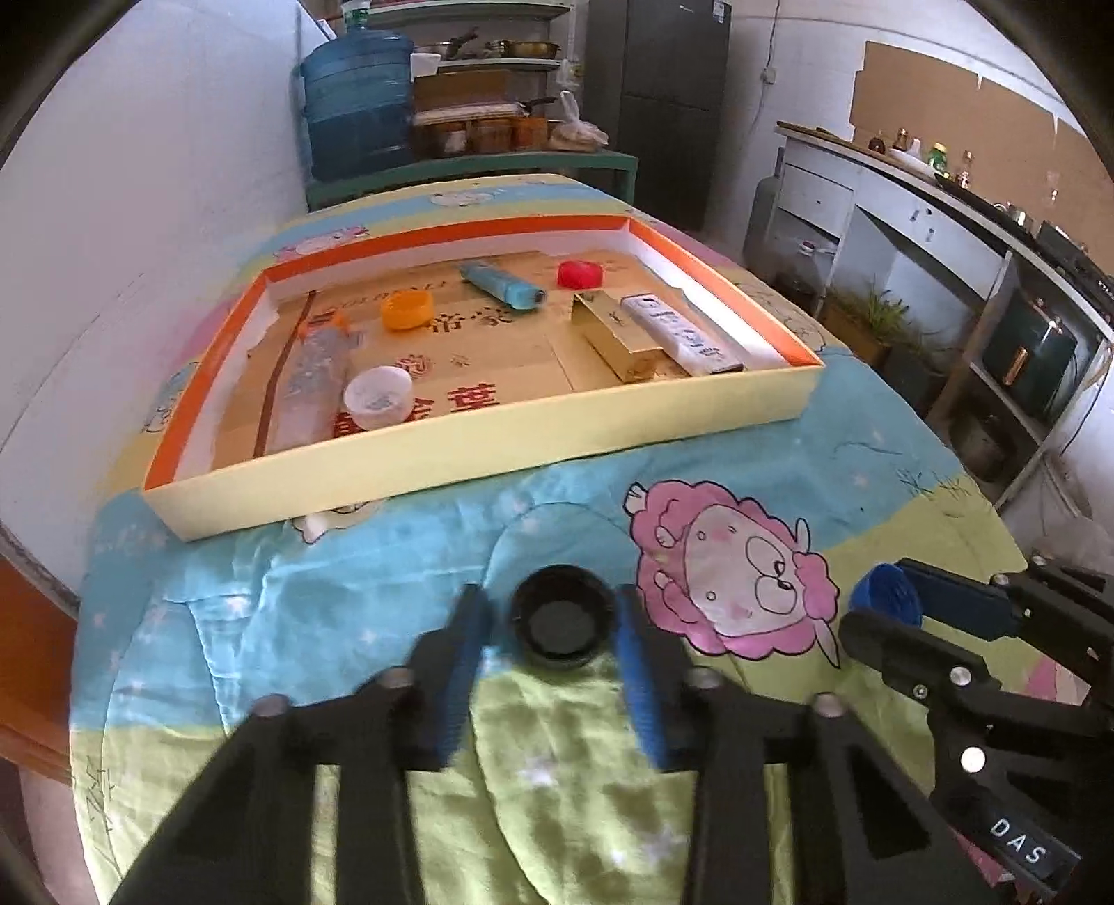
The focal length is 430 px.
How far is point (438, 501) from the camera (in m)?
0.15
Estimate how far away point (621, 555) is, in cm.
13.9
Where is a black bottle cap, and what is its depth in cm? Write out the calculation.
Pixel: (562, 627)
Edge pixels: (555, 565), (571, 668)
Size in the image = √((571 - 555)² + (668 - 565)²) = 104 px
Physical size ≈ 3.0 cm
Distance from the camera = focal length × physical size / size in the image = 430 × 3.0 / 104 = 12.4 cm
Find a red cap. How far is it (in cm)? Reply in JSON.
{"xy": [580, 273], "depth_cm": 25.1}
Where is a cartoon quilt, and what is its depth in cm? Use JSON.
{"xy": [390, 578], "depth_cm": 12.9}
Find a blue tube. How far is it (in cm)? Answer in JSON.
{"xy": [503, 284], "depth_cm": 22.6}
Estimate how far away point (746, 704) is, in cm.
6.9
